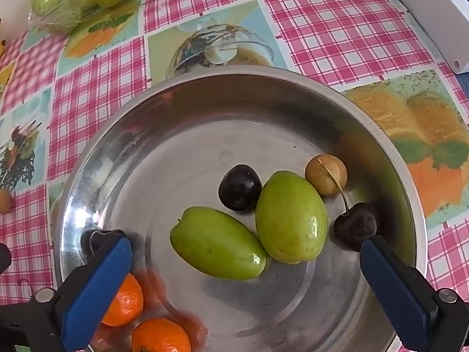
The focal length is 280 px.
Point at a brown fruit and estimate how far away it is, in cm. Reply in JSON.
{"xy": [326, 174], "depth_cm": 15.2}
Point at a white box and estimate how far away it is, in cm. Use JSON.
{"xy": [445, 16], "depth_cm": 16.7}
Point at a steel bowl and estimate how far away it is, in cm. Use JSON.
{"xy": [194, 144], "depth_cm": 19.8}
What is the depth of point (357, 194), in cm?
16.2
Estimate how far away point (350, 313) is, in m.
0.140
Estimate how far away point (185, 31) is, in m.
0.243
